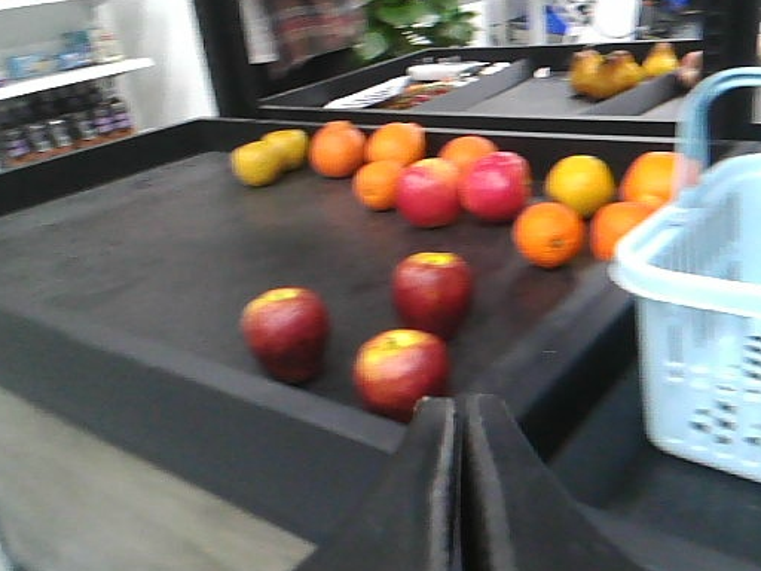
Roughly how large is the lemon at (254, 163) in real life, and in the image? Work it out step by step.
True size ≈ 8.5 cm
Opposite edges: (234, 169), (281, 157)
Apparent size = √((281 − 234)² + (169 − 157)²) = 49 px
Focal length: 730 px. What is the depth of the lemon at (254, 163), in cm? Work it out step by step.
Distance from the camera = focal length × true size / apparent size = 730 × 8.5 / 49 = 126.6 cm
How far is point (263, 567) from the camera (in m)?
0.656
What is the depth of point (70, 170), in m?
1.407
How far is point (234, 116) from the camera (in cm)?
161.8
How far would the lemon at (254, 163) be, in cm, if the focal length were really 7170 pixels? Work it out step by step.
Distance from the camera = focal length × true size / apparent size = 7170 × 8.5 / 49 = 1243.8 cm
